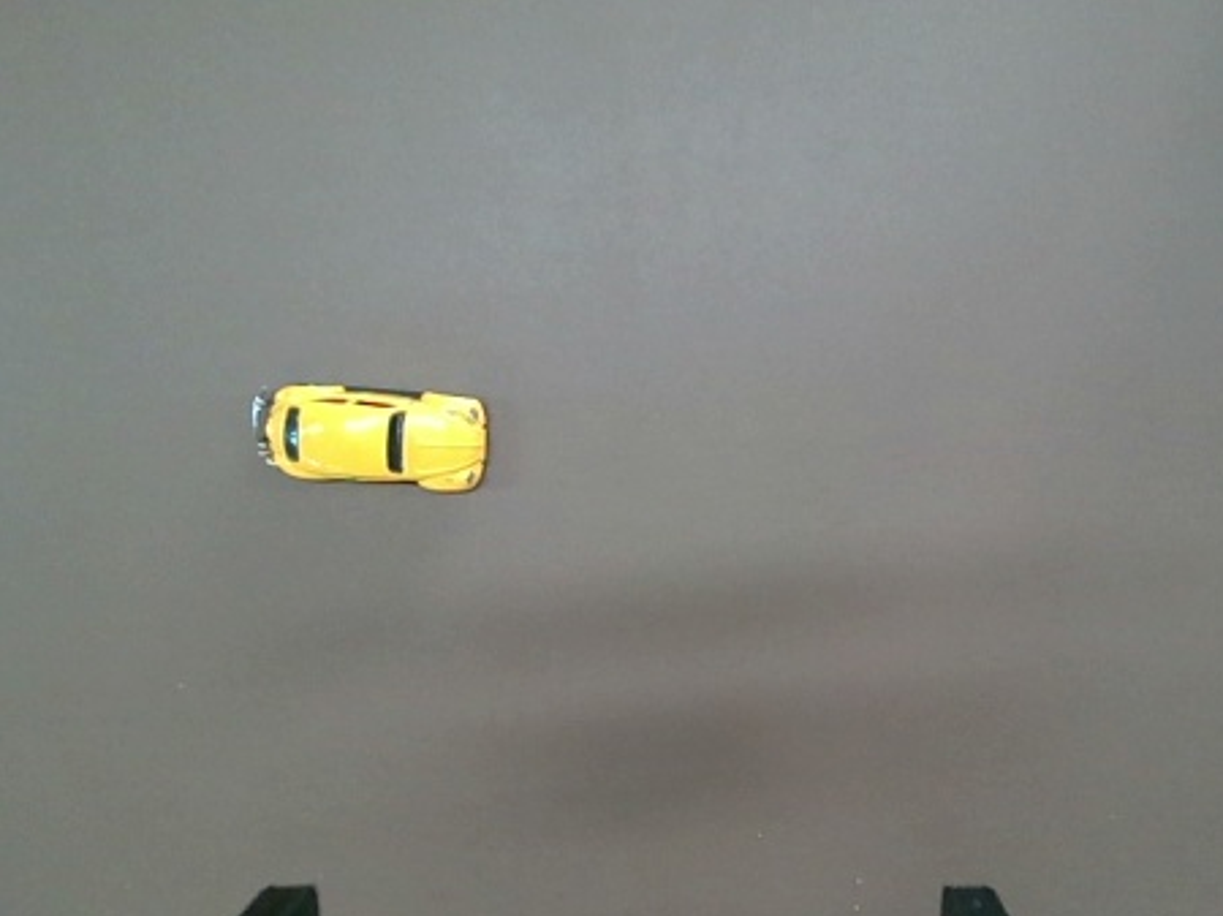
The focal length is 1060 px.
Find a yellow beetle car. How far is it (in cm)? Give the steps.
Position in the image: (322, 430)
Edges: (254, 426), (484, 445)
Span in pixels = sqrt((484 - 254)**2 + (445 - 426)**2) = 231 px
True span ~ 11.6 cm
Depth = focal length * true span / span in pixels = 1060 * 11.6 / 231 = 53.2 cm
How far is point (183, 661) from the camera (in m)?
0.55
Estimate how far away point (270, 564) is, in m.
0.54
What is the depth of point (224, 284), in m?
0.52
